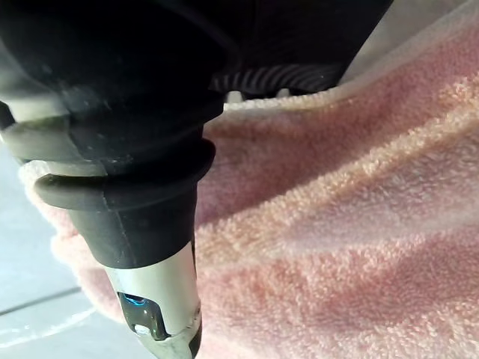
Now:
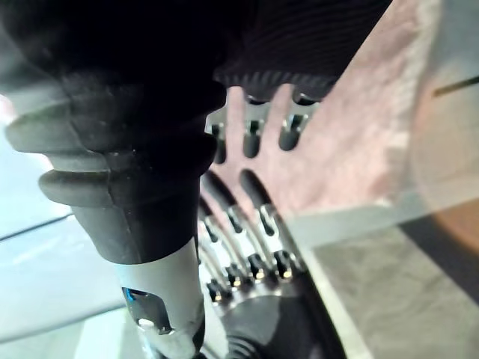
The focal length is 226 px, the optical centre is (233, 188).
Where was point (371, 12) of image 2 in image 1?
on the gripper
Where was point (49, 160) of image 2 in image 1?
on the gripper
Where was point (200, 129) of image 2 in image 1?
on the gripper
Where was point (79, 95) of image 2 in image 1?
on the gripper
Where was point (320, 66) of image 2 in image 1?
on the gripper
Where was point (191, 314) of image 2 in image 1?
on the gripper
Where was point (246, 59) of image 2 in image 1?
on the gripper
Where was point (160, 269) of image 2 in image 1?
on the gripper
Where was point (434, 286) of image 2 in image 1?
out of view
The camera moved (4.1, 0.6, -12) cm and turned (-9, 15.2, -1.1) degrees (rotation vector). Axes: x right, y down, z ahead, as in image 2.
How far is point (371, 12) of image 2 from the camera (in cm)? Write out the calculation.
Same point in image 1: it moves with the camera, so can't triangulate
Estimated depth ≈ 5.8 cm
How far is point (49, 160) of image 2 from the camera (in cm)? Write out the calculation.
Same point in image 1: it moves with the camera, so can't triangulate
Estimated depth ≈ 5.2 cm
